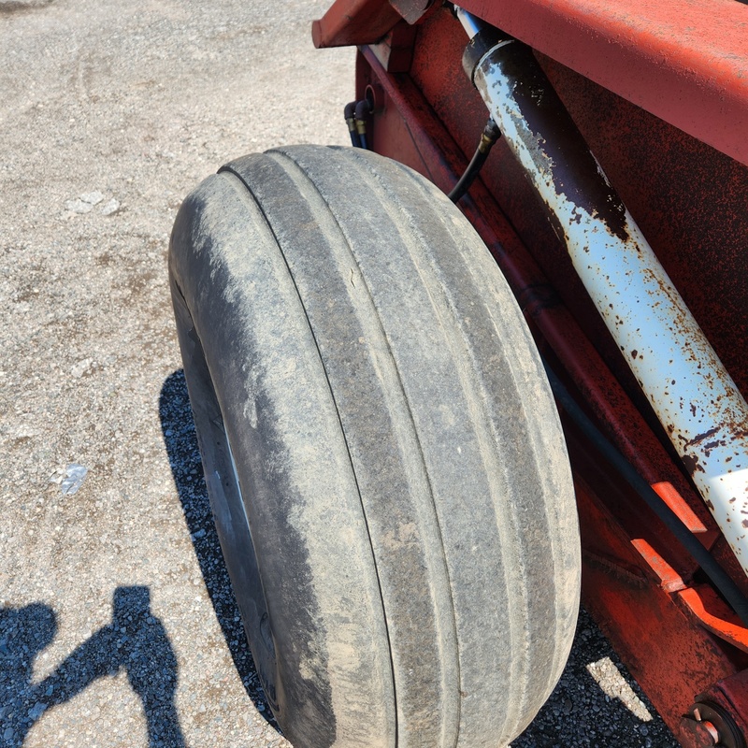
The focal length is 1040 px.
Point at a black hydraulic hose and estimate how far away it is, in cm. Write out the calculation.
Location: (476, 160)
Edges: (453, 202), (496, 123)
Apparent span = √((496 − 453)² + (202 − 123)²) = 90 px
True span ≈ 12.6 cm
Distance from the camera = focal length × true span ÷ apparent span = 1040 × 12.6 ÷ 90 = 145.6 cm
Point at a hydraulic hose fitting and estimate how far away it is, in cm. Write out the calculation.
Location: (352, 122)
Edges: (349, 102), (355, 147)
Apparent span = √((355 − 349)² + (147 − 102)²) = 45 px
True span ≈ 8.3 cm
Distance from the camera = focal length × true span ÷ apparent span = 1040 × 8.3 ÷ 45 = 191.8 cm
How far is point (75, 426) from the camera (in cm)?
184.3
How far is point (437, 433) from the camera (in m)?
1.15
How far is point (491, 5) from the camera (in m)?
1.28
